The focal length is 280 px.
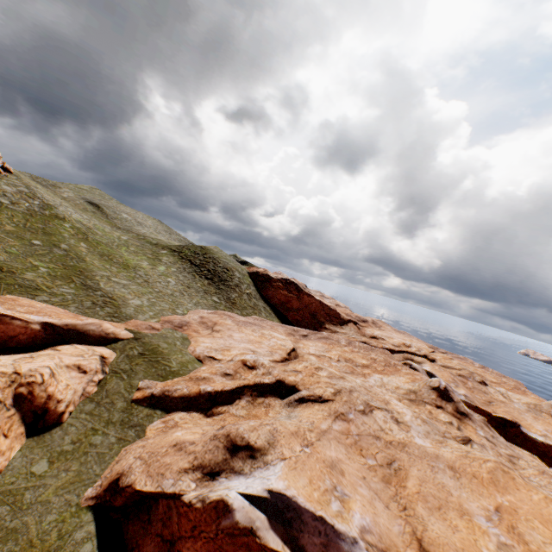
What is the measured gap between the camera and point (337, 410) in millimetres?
21781

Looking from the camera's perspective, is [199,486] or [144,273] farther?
[144,273]

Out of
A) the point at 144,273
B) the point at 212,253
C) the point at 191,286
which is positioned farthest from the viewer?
the point at 212,253

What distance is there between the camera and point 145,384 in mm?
21672

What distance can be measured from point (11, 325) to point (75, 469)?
1081 centimetres

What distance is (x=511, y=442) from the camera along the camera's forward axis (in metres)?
36.4

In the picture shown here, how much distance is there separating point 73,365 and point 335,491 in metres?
18.5

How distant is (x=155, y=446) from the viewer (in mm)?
16109

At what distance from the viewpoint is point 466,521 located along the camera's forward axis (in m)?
15.7

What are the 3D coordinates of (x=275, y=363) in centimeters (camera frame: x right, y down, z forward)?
(-5, 946, 2983)

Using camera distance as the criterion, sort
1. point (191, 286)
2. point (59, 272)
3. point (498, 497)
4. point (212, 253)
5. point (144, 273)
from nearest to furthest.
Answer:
point (498, 497), point (59, 272), point (144, 273), point (191, 286), point (212, 253)

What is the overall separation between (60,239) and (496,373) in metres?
93.0

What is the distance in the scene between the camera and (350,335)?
5775 cm

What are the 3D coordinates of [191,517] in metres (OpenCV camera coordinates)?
(-3.70, 10.54, 12.02)

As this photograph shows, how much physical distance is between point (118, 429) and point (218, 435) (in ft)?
24.2

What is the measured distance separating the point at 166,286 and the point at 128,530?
98.9 feet

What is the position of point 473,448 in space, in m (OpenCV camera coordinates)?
(17.34, 15.14, 24.28)

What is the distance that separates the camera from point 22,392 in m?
15.7

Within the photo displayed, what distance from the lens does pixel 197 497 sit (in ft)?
40.7

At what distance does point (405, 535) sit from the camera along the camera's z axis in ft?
45.8

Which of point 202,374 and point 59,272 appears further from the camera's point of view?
point 59,272

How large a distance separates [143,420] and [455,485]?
2141 centimetres

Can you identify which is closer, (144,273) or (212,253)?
(144,273)
